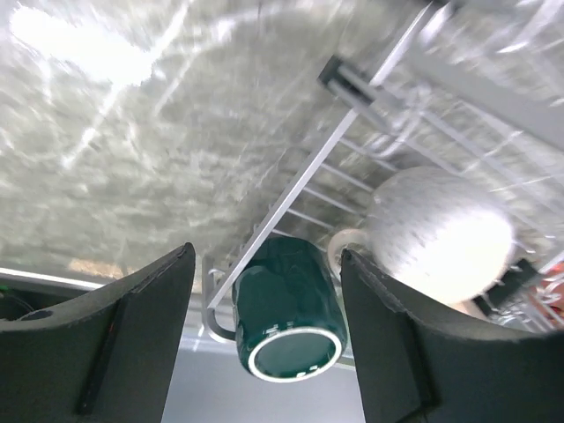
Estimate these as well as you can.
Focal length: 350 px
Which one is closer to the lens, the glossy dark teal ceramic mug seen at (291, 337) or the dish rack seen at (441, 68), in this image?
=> the dish rack
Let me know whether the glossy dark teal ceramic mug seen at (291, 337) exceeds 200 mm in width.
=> no
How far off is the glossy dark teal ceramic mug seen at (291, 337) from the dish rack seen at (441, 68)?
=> 18.6 cm
